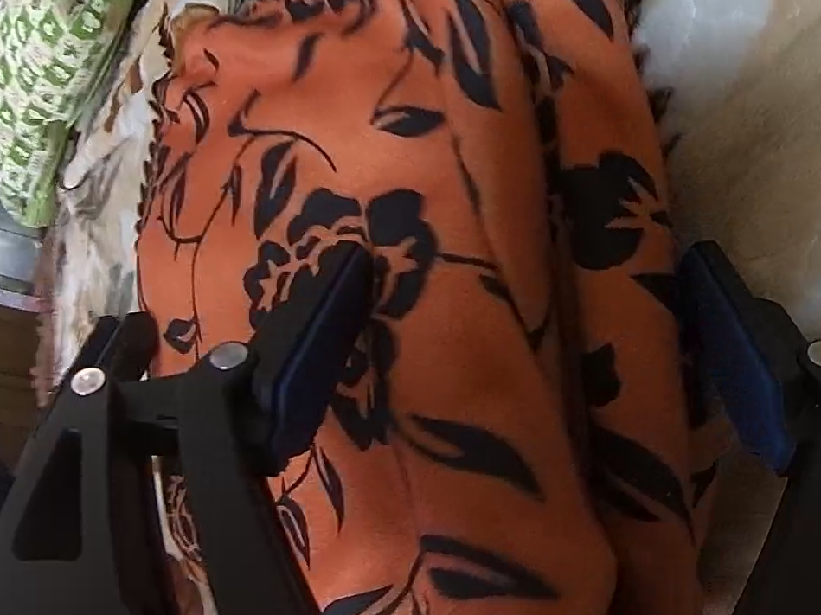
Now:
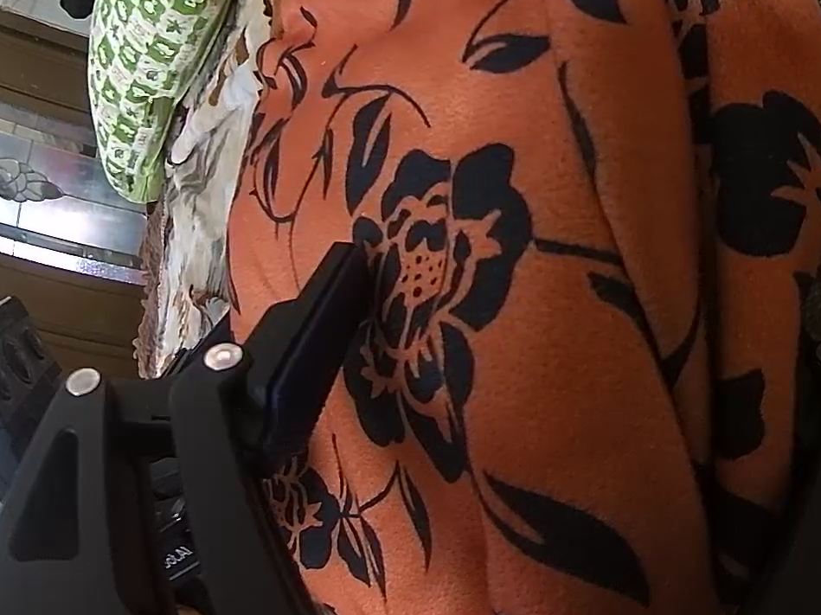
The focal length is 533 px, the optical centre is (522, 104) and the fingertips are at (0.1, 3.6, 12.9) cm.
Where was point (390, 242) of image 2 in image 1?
[300, 263]
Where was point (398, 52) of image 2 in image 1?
[302, 104]
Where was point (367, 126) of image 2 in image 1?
[273, 165]
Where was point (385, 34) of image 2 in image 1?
[287, 84]
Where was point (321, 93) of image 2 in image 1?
[226, 132]
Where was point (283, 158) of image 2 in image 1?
[188, 189]
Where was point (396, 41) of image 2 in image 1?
[300, 94]
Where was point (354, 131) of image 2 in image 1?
[262, 168]
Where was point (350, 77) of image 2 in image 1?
[256, 120]
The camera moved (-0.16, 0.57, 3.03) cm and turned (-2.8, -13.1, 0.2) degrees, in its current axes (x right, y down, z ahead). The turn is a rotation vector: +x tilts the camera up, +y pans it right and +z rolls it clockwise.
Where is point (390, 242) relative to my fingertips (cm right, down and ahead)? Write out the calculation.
Same point in image 1: (300, 263)
Lens distortion: too large to triangulate
Depth ≈ 10.6 cm
Right of the camera ≈ -2.7 cm
Down from the camera ≈ 2.9 cm
Offset = (right, down, depth) − fingertips = (-2.7, 2.9, 10.6) − (0.1, 3.6, 12.9) = (-2.8, -0.7, -2.3) cm
Between the fingers? maybe
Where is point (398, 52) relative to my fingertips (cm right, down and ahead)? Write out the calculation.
Same point in image 1: (302, 104)
Lens distortion: too large to triangulate
Depth ≈ 12.7 cm
Right of the camera = (x − centre x) × depth / focal length = (398 − 522) × 12.7 / 533 = -3.0 cm
Down from the camera = (y − centre y) × depth / focal length = (52 − 104) × 12.7 / 533 = -1.2 cm
Offset = (right, down, depth) − fingertips = (-3.0, -1.2, 12.7) − (0.1, 3.6, 12.9) = (-3.1, -4.8, -0.2) cm
Between the fingers? no
